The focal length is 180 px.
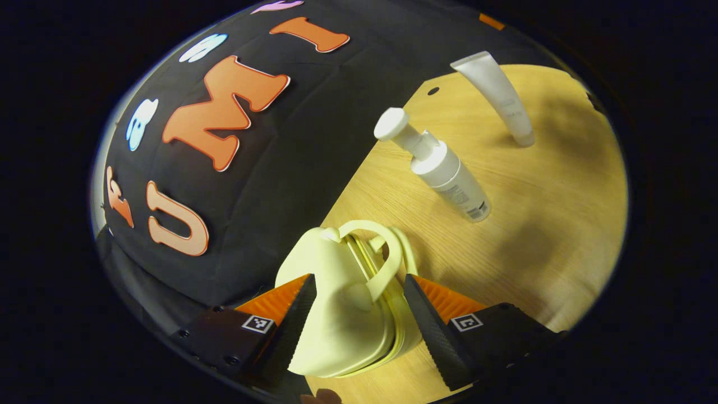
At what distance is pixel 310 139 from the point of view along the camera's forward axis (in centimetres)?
50.7

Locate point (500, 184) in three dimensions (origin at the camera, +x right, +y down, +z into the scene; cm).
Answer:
(20.6, -3.4, 19.8)

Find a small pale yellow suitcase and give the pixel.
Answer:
[337, 320]

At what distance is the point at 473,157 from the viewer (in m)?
0.253

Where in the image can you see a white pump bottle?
(449, 174)

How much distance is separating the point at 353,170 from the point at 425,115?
0.321 metres

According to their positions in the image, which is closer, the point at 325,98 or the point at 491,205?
the point at 491,205

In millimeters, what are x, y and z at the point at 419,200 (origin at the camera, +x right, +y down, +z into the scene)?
(120, -10, 333)

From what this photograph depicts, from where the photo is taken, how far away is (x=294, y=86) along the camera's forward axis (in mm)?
390

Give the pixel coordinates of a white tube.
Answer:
[498, 95]

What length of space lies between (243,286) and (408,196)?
75.5 centimetres

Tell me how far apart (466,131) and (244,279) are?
90.3 cm

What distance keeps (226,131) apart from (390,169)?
0.496 metres

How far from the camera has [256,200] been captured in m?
0.510

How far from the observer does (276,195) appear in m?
0.536

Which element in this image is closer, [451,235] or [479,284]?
[479,284]

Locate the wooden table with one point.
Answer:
(561,224)

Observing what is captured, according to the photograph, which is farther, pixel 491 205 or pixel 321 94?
pixel 321 94

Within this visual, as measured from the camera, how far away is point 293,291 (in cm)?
11.0

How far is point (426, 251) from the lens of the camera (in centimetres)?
26.7

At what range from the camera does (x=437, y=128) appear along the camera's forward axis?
0.368 meters
